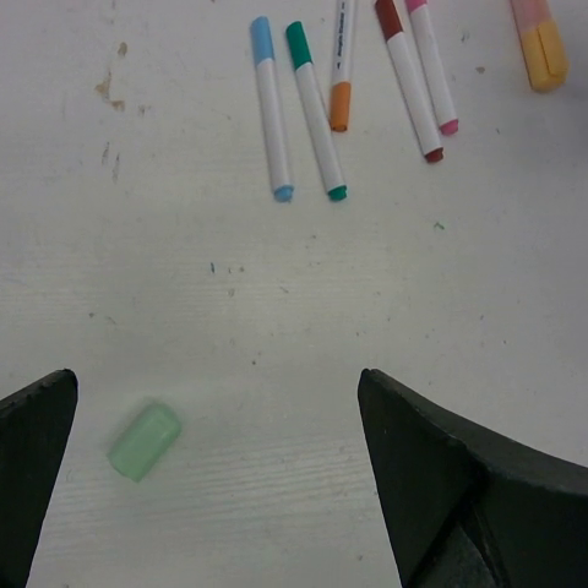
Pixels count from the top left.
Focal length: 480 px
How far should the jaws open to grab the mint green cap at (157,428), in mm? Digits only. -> 24
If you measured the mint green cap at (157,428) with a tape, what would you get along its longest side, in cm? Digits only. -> 4.3
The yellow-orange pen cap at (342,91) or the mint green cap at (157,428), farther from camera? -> yellow-orange pen cap
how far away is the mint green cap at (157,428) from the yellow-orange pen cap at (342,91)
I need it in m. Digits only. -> 0.245
